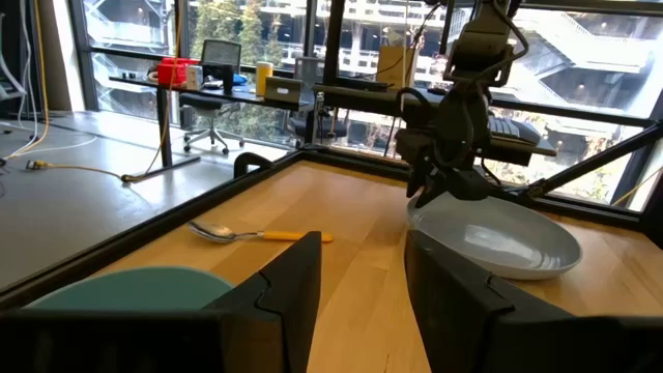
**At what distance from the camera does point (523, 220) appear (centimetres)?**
56.4 centimetres or so.

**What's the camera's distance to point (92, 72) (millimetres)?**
I'd say 3563 millimetres.

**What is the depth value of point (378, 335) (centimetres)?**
It's 32.4 centimetres away.

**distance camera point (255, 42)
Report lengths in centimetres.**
Point (255, 42) sits about 326.2 centimetres away.

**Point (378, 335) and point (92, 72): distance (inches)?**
Approximately 173.6 inches.

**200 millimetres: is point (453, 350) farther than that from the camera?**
nope

